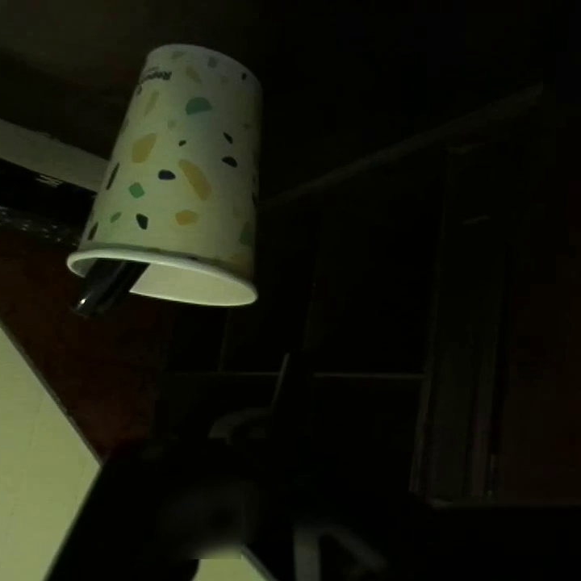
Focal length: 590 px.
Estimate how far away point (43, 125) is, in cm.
38.8
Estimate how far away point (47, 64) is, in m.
0.315
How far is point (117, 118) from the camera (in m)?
0.368
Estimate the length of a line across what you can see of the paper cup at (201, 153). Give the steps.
Physical span: about 12.9 cm
Edge pixels: (156, 296), (231, 59)
Span in the image = sqrt((231 - 156)^2 + (296 - 59)^2) = 249 px
